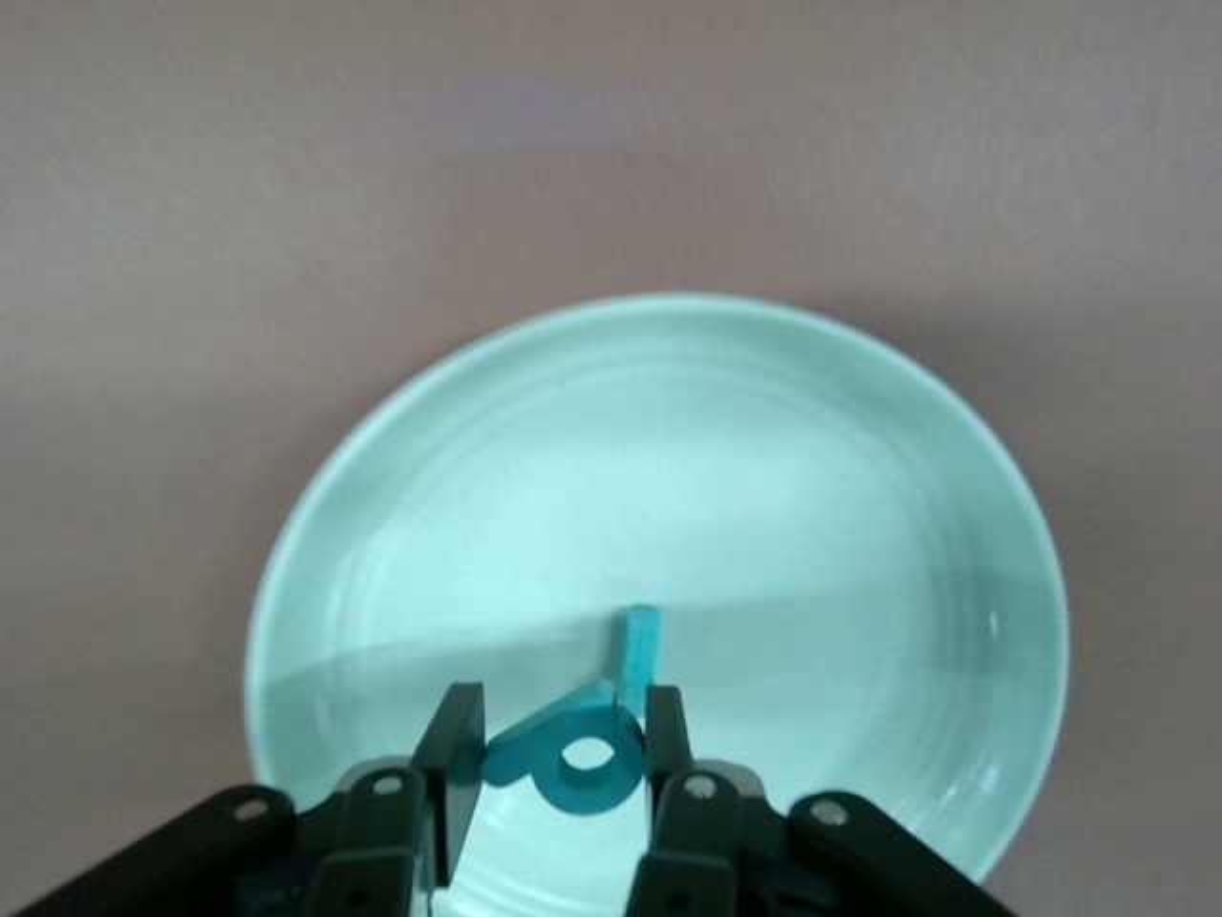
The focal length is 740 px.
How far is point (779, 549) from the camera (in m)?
0.194
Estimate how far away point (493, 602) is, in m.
0.191
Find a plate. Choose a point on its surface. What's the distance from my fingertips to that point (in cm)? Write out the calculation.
Where the fingertips would meet: at (567, 730), depth ≈ 16.4 cm
Plate: at (736, 467), depth ≈ 18.7 cm
Forward = object depth - fingertip depth = 18.7 - 16.4 = 2.3 cm
Right of the fingertips ≈ 4.1 cm
Down from the fingertips ≈ -5.8 cm
Distance = sqrt(forward^2 + right^2 + down^2) = sqrt(2.3^2 + 4.1^2 + (-5.8)^2) = 7.5 cm
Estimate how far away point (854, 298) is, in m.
0.184
